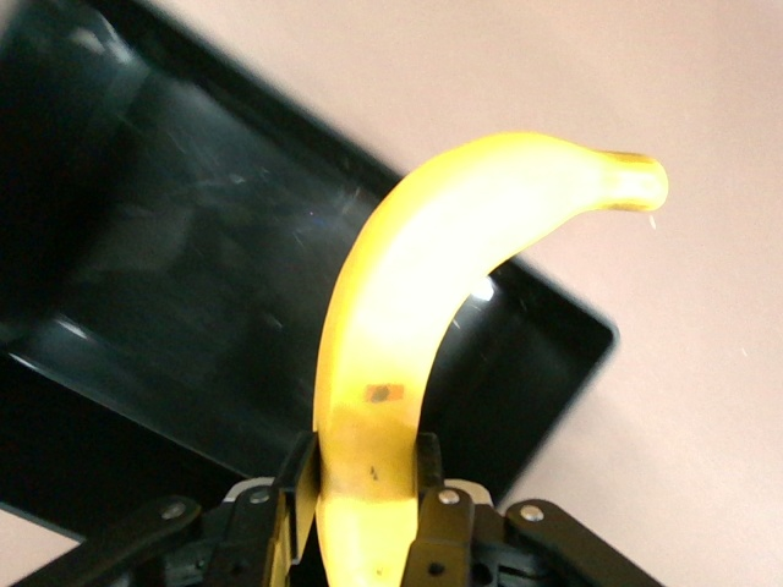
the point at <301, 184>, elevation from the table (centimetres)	0.0
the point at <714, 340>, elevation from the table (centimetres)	0.0
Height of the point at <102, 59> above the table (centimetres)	2.2
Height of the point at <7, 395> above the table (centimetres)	2.9
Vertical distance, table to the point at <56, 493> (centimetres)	7.4
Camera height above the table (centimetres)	32.8
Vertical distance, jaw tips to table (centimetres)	17.9
